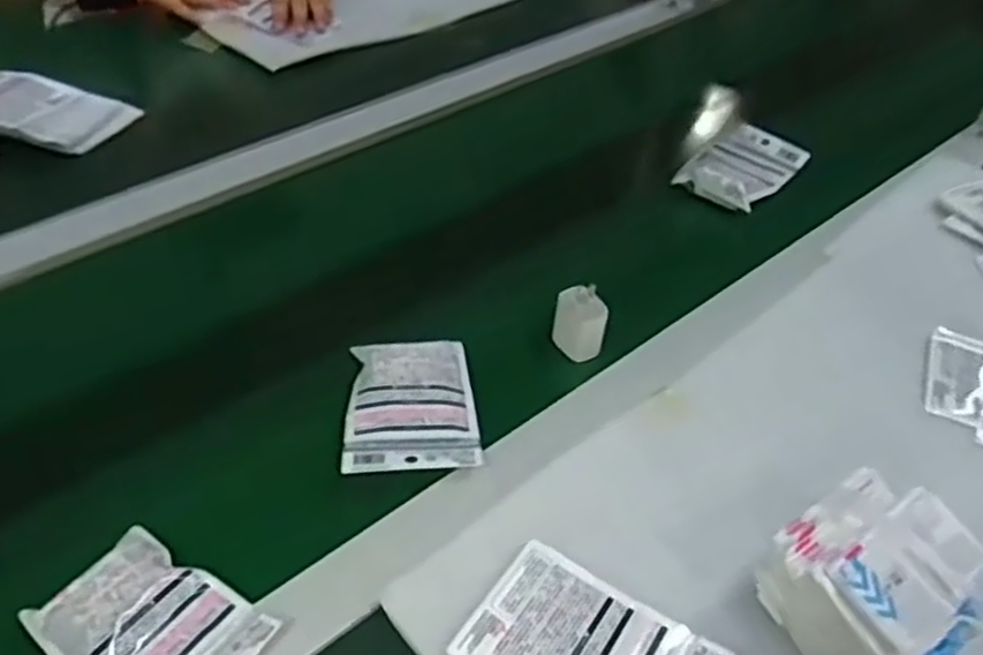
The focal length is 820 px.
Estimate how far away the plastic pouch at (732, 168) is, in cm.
87.1
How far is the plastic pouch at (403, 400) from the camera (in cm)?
61.3
